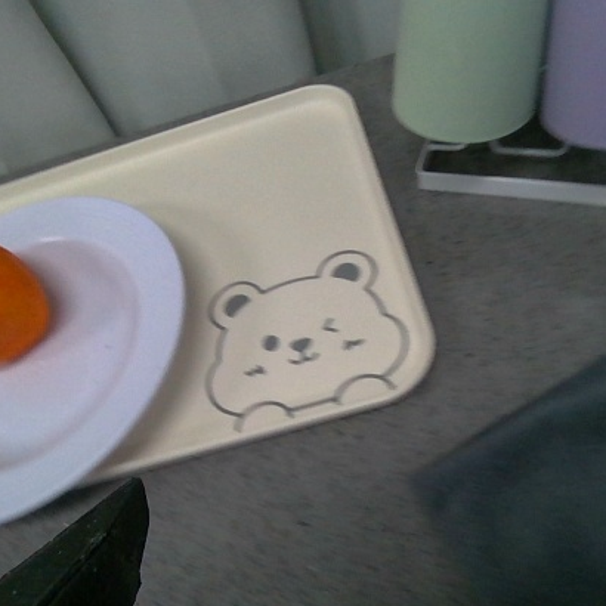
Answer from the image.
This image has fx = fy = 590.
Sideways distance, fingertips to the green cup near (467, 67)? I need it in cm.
Right: 5.9 cm

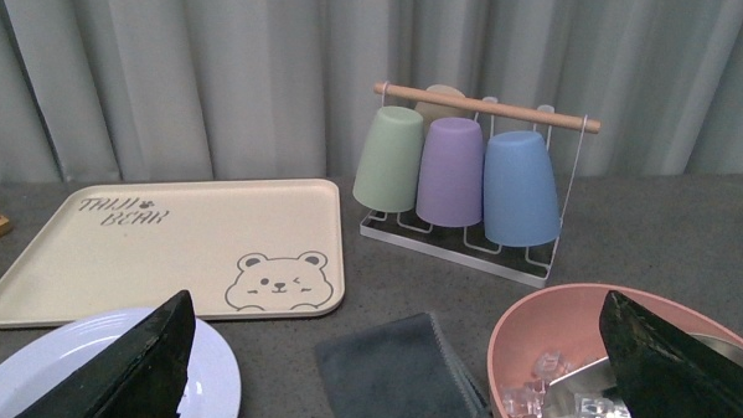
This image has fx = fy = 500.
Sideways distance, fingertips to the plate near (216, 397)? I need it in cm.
Left: 11.3 cm

